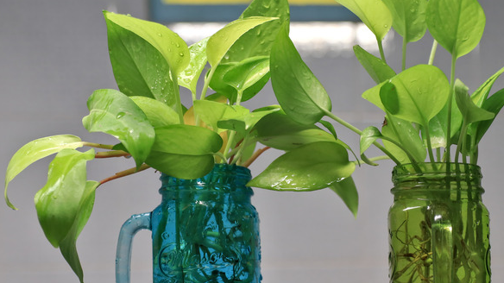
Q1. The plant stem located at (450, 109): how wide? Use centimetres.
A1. 0.3 centimetres

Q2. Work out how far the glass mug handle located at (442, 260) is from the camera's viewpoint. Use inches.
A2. 26.2 inches

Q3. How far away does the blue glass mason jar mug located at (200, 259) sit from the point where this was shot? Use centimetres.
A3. 69.2 centimetres

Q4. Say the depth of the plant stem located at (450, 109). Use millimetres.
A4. 701 millimetres

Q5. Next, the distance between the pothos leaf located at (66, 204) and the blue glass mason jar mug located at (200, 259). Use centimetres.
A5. 11.1 centimetres

